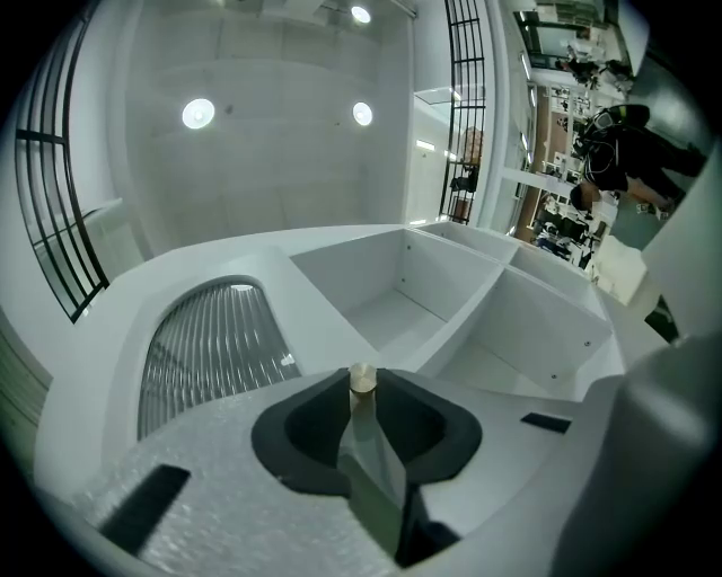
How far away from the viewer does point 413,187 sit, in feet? ~14 ft
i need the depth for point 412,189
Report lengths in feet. ~15 ft
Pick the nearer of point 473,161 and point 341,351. point 341,351
